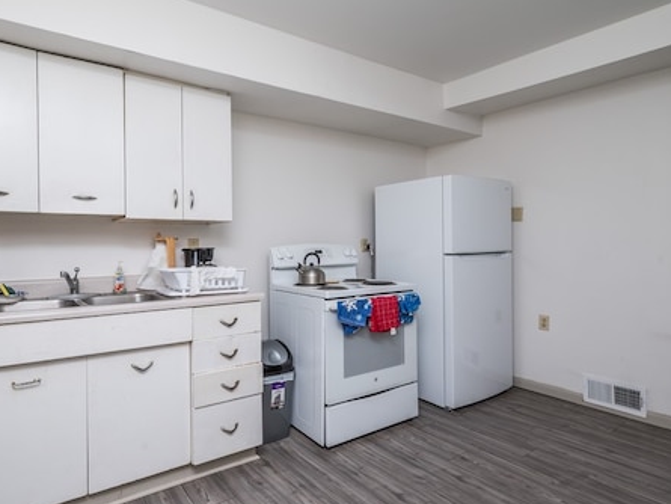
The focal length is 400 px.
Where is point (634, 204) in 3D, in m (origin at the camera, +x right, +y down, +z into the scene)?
(1.96, -0.31, 3.00)

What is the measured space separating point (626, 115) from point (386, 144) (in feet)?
5.51

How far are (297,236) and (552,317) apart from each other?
81.5 inches

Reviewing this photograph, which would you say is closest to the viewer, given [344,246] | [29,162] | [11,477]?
[11,477]

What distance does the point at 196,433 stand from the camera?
1.90 meters

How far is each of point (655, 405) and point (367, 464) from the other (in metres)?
2.01

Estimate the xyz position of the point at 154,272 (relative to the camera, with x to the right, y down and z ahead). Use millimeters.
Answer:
(-1125, 126, 2328)

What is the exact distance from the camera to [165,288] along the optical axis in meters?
2.27

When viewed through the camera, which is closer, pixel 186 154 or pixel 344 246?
pixel 186 154

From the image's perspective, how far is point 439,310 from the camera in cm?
297

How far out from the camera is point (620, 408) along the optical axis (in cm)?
300

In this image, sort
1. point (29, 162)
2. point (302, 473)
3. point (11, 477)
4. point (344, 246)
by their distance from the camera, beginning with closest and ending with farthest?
point (11, 477), point (29, 162), point (302, 473), point (344, 246)

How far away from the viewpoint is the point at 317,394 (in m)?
2.38

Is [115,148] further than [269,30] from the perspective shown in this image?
No

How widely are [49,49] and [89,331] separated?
4.48 feet

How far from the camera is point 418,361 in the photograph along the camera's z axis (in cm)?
313

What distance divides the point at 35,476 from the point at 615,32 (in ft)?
12.6

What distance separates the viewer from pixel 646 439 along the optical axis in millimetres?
2656

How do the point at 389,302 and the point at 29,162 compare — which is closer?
the point at 29,162

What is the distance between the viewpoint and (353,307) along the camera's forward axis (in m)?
2.38

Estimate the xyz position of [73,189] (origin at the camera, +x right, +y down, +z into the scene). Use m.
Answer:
(-1.31, -0.31, 1.83)

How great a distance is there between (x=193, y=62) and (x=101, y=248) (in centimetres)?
117

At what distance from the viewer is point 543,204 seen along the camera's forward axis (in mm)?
3412
